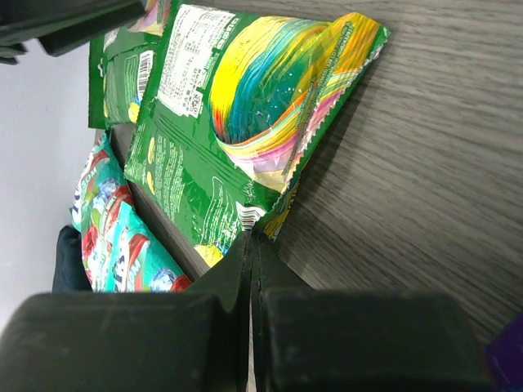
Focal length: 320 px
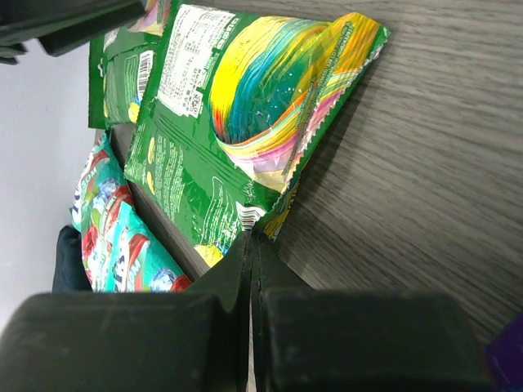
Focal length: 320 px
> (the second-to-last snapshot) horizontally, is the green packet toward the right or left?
left
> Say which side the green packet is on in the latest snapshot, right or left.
left
